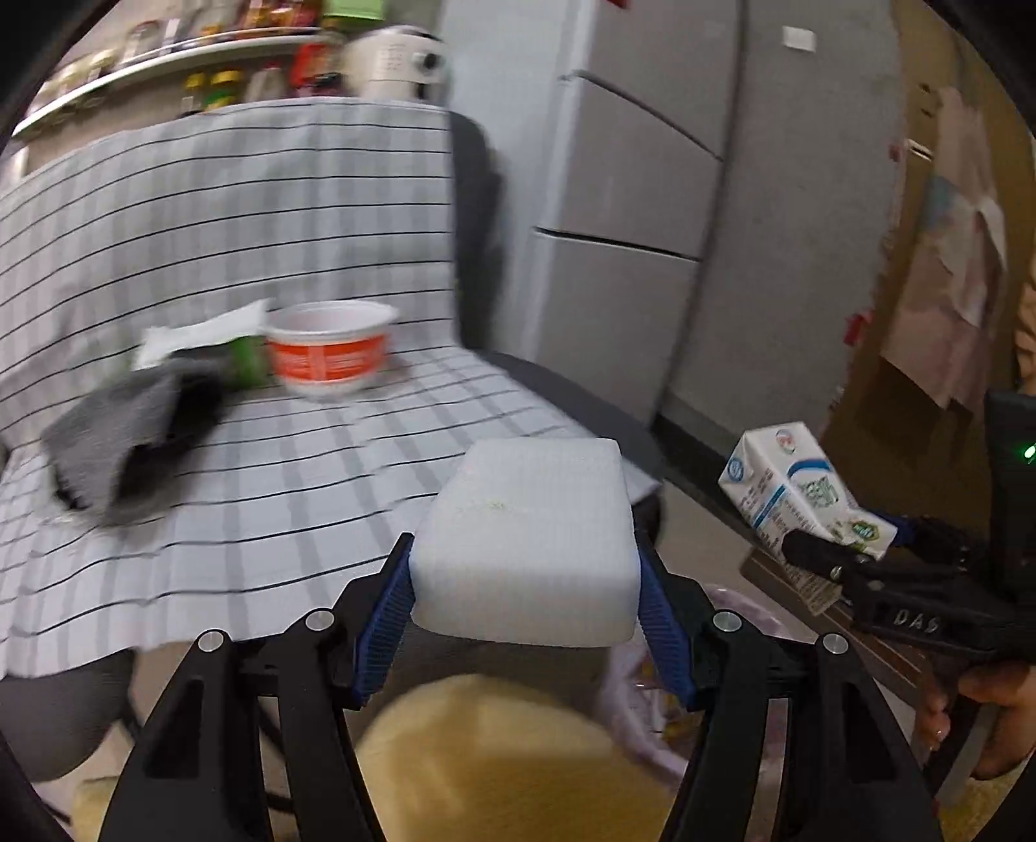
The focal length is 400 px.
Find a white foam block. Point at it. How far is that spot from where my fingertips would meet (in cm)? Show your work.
Where the fingertips would meet: pixel (520, 544), depth ≈ 13.1 cm
White foam block: pixel (523, 550), depth ≈ 11.0 cm
Ahead = object depth − fingertip depth = 11.0 − 13.1 = -2.1 cm
Right of the fingertips ≈ 0.1 cm
Down from the fingertips ≈ -0.4 cm
Straight-line distance = √(ahead² + right² + down²) = √((-2.1)² + 0.1² + (-0.4)²) = 2.1 cm
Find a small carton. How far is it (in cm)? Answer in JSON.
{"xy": [778, 478], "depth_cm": 17.9}
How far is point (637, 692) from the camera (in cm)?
33.7
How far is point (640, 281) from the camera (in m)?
0.721
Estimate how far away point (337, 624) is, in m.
0.071
